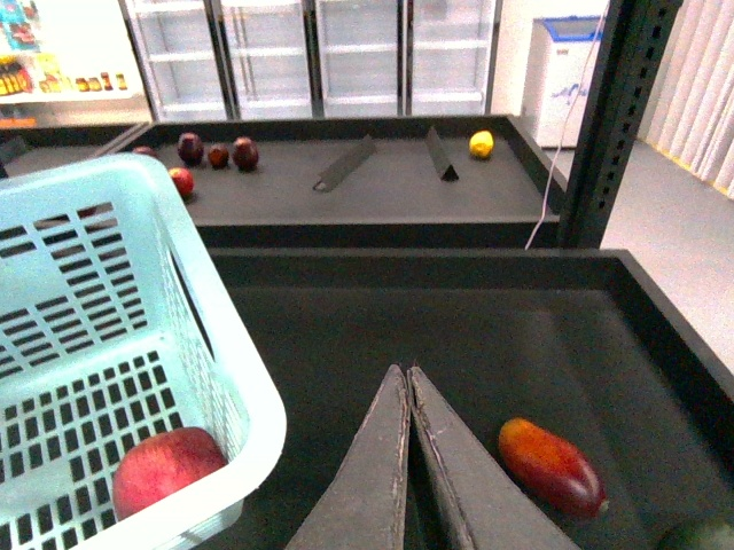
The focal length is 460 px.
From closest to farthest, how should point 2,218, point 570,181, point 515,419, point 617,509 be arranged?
1. point 2,218
2. point 617,509
3. point 515,419
4. point 570,181

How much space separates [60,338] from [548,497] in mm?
501

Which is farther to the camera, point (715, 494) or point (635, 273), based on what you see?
point (635, 273)

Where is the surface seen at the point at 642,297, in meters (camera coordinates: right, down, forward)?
(0.423, 0.026, 0.695)

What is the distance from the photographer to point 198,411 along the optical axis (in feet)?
1.300

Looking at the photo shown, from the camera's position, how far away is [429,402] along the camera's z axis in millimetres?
84

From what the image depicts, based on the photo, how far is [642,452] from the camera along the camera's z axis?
0.526 m

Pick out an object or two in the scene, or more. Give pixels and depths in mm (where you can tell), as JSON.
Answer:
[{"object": "dark tabletop", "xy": [345, 322]}, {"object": "elongated orange-red fruit", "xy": [551, 464], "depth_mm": 471}]

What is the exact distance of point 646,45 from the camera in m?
0.601

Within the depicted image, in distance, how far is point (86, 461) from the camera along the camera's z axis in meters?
0.373

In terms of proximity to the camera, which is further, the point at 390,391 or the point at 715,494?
the point at 715,494

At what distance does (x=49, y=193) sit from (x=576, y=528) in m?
0.554

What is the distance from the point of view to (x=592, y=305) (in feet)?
2.528

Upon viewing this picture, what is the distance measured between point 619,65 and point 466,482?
0.742 m

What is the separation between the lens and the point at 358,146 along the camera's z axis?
1.344 metres

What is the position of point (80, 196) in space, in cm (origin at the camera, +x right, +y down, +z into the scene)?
(-21.6, -6.4, 34.2)

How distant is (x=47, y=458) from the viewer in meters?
0.374

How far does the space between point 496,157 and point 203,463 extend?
1.230 meters
